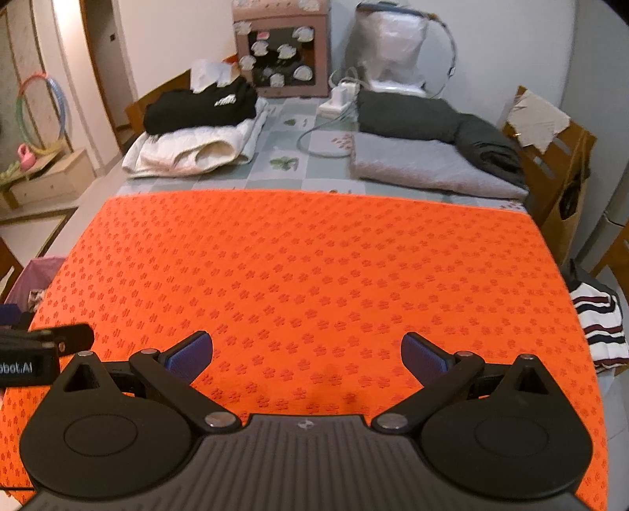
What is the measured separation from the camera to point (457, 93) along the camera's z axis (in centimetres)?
89.5

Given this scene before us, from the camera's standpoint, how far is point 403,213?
0.407m

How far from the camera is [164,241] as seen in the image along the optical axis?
1.285ft

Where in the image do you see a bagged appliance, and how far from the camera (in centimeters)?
[393,47], 54.4 centimeters

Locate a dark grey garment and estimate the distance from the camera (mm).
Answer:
[436,122], 476 mm

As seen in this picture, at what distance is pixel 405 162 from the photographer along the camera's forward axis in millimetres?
440

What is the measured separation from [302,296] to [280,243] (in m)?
0.089

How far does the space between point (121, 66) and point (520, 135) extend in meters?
3.971

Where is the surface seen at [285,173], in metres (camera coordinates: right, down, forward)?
(-0.038, -0.161, 0.492)

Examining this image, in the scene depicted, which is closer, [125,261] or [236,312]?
[236,312]

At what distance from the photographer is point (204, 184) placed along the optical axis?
1.587 feet

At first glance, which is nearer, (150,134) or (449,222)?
(449,222)

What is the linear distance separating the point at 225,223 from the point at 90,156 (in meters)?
2.862

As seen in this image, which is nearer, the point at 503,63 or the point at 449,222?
the point at 449,222

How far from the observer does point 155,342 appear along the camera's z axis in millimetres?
286

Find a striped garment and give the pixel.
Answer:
[598, 318]

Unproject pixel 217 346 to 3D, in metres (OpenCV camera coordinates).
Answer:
(-0.092, 0.084, 0.284)

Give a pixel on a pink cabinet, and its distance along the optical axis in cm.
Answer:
[283,51], 68.6 cm

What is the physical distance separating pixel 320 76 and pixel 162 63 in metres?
0.711

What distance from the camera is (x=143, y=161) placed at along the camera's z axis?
49.7cm

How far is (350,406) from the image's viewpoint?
0.789 feet
